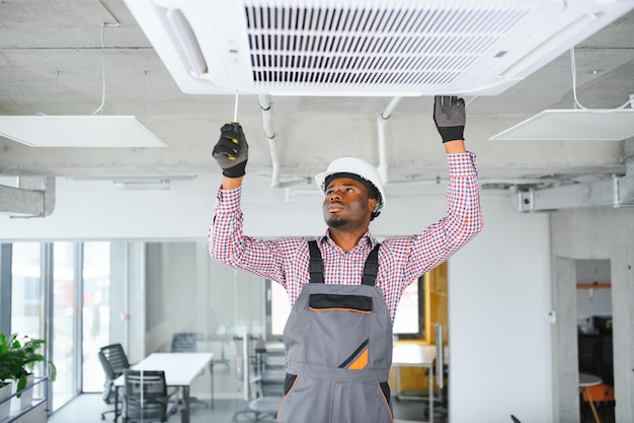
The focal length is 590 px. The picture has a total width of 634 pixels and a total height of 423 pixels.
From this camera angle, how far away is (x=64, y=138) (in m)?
2.83

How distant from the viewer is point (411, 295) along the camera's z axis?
7.36 metres

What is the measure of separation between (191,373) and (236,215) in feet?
15.4

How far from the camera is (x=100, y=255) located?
21.1 ft

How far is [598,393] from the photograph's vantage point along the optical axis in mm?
6508

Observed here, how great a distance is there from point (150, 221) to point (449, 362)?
347 centimetres

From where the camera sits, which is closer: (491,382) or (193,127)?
(193,127)

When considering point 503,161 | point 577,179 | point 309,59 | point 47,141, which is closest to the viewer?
point 309,59

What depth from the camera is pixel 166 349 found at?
20.6 ft

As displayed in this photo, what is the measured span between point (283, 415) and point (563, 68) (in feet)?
8.26

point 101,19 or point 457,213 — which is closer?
point 457,213

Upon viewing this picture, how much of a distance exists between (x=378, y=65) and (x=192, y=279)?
5529mm

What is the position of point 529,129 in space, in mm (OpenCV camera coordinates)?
(937, -362, 2605)

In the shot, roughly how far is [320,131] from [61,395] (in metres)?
4.45

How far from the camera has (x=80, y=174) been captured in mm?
4598

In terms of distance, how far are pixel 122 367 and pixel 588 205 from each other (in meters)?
4.76

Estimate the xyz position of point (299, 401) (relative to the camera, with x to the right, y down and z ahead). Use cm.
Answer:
(-5, 49, 152)

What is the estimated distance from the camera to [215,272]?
6277mm

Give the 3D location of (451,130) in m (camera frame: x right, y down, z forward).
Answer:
(0.34, -0.21, 1.50)

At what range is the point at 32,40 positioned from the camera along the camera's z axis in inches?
105

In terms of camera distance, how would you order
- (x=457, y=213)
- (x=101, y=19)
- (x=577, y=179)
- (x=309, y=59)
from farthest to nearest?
(x=577, y=179) → (x=101, y=19) → (x=457, y=213) → (x=309, y=59)

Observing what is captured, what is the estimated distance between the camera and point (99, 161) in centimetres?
433

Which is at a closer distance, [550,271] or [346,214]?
[346,214]
